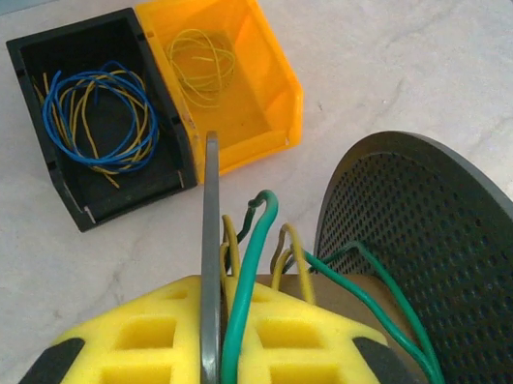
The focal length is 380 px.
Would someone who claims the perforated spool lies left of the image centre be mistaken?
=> yes
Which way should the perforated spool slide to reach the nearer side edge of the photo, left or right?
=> right
